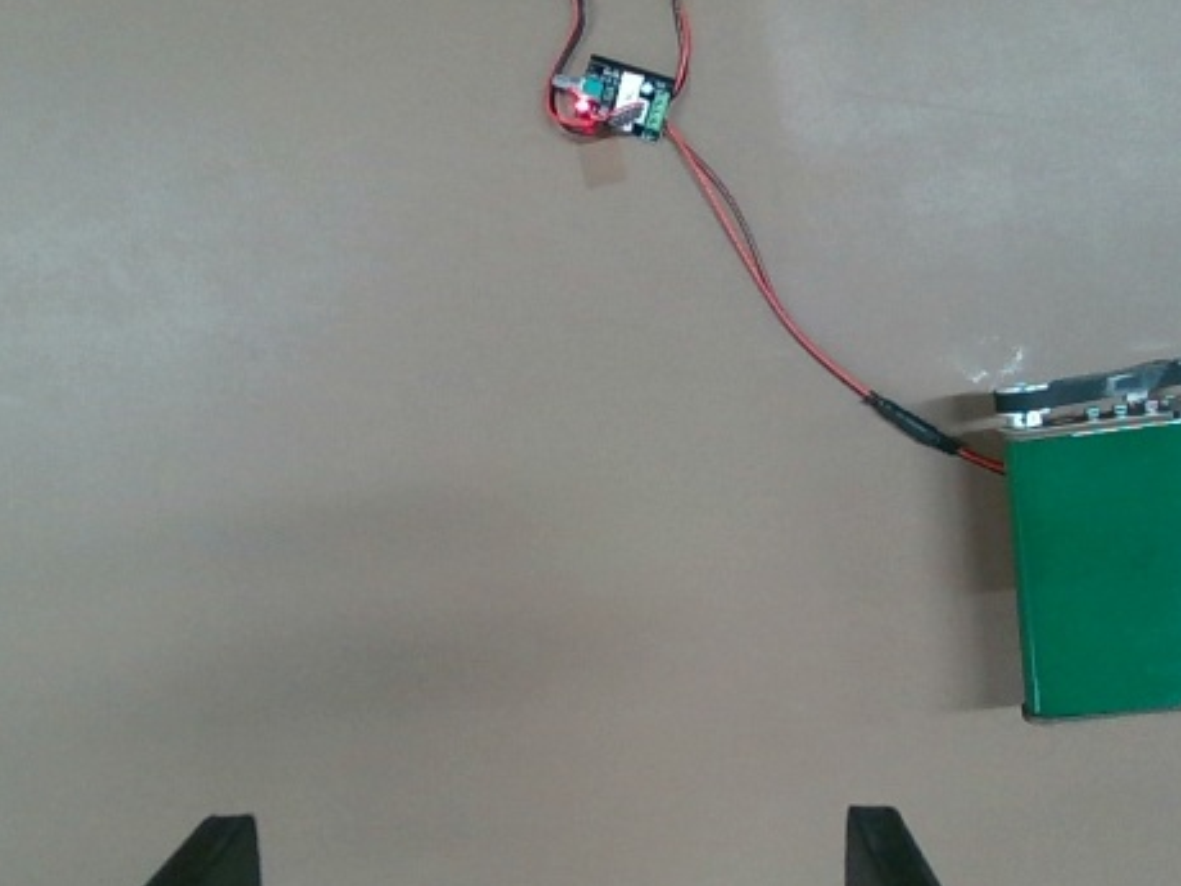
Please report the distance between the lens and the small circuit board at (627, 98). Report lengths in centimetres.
54.2 centimetres

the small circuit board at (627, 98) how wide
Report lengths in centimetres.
3.4 centimetres

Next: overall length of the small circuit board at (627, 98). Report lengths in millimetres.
56 millimetres

